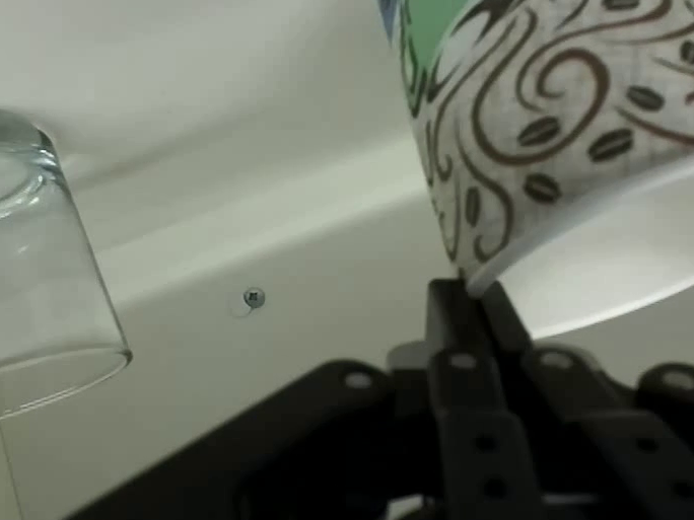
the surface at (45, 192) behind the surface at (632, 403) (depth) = 12.3 cm.
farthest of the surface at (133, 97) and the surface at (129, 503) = The surface at (133, 97).
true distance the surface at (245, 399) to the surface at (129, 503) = 36.4 cm.
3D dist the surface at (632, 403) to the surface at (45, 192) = 19.5 cm.
